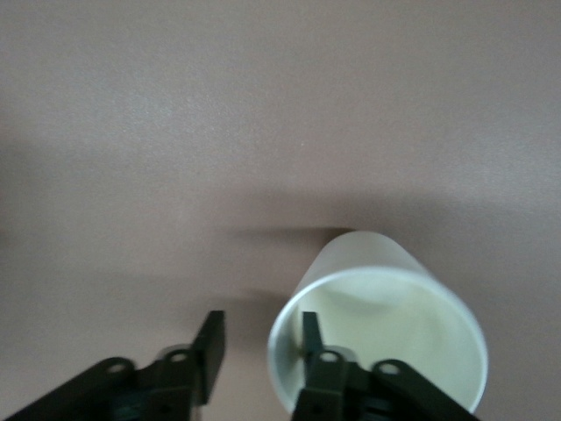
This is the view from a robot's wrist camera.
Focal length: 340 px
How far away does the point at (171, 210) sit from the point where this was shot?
20.0 cm
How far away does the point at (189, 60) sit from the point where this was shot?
19.0 cm
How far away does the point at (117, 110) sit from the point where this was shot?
19.3 cm
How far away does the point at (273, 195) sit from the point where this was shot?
20.0 cm
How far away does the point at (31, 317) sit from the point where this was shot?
20.8 cm
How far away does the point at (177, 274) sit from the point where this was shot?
20.5 cm
